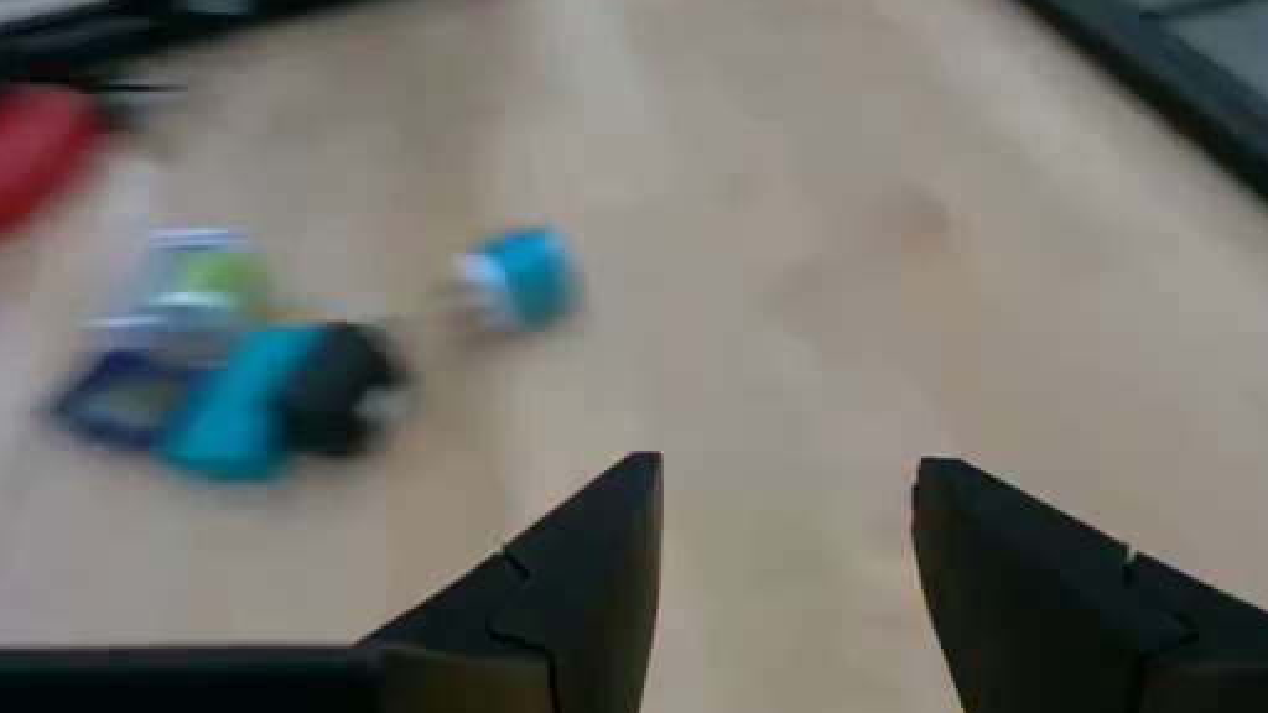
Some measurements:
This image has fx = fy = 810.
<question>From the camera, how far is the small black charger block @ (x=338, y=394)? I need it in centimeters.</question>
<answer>26.7 centimetres</answer>
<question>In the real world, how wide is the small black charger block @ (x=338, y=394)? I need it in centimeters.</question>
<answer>4.7 centimetres</answer>
